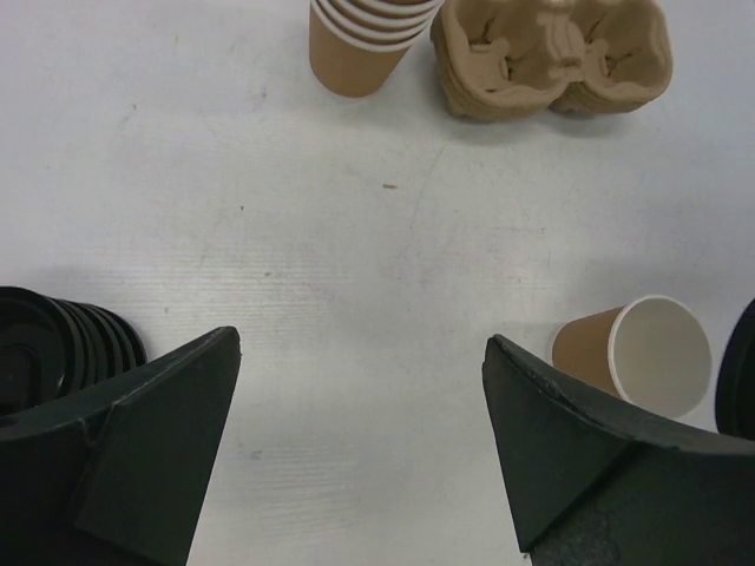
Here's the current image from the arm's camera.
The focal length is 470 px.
Measured sideways from the fingers, the position of the lidless tan paper cup at 643,350 is two hundred twenty-one millimetres right.
